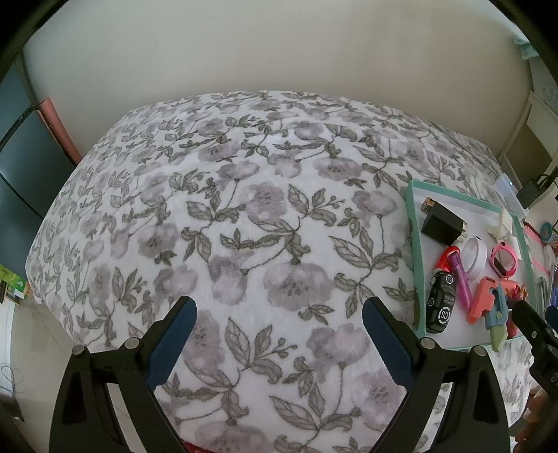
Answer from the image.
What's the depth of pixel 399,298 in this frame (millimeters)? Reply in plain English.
The depth is 217 mm.
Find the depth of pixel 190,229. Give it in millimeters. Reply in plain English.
282 mm, roughly.
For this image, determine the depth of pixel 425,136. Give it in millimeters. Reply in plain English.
I'd say 360 mm.
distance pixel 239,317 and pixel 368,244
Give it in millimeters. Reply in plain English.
The distance is about 179 mm.
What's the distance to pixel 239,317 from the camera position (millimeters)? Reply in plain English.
That's 223 mm.
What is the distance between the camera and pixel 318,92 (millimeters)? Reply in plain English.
Looks like 474 mm.
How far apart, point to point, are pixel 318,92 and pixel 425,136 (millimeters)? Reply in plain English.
~301 mm
